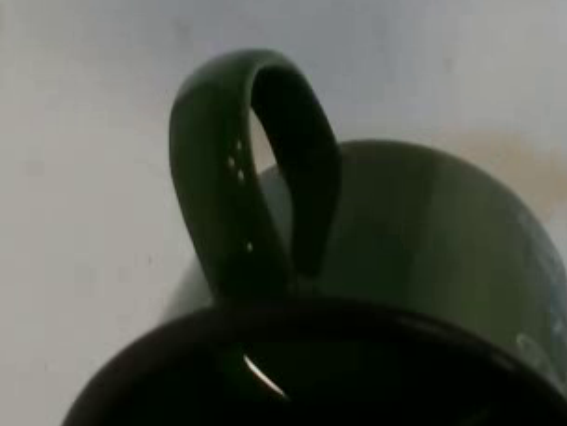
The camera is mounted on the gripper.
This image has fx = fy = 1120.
1. What depth does the camera see the spot at pixel x=51, y=166 at? (in millimetres) Just the number.
375
2. What depth does the camera see the spot at pixel x=480, y=73 at? (in millimetres) Just the number.
335
3. What depth does the camera see the spot at pixel x=501, y=53 at? (in millimetres) Just the number.
333
4. What depth does the camera see the spot at pixel x=300, y=51 at? (in millimetres) Just the number.
349
5. What depth does the camera see the spot at pixel x=486, y=17 at? (in millimetres) Just the number.
333
6. What depth does the camera see the spot at pixel x=62, y=66 at? (in millimetres) Just the number.
369
7. From the camera's point of view, is the spot at pixel x=272, y=270 more than 300 millimeters away? Write 1 for yes and 0 for no.
0
